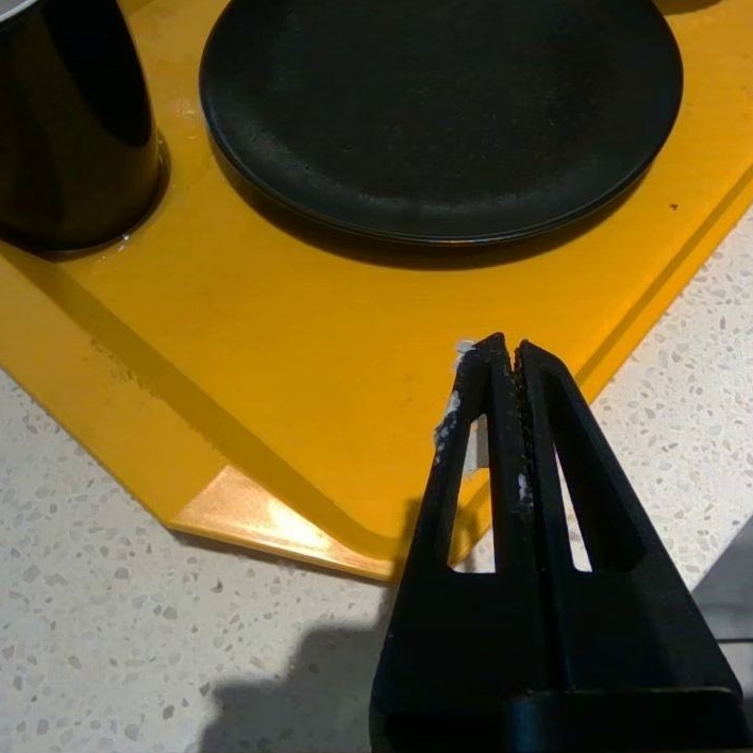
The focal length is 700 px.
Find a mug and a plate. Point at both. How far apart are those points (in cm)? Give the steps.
Mug: at (0, 117), depth ≈ 20.7 cm
Plate: at (440, 105), depth ≈ 29.9 cm
Difference across the image ≈ 13.7 cm
Depth difference = 29.9 − 20.7 = 9.2 cm
Straight-line distance = √(difference across the image² + depth difference²) = √(13.7² + 9.2²) = 16.5 cm
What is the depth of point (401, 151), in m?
0.285
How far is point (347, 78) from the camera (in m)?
0.304
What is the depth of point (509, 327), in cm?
25.9
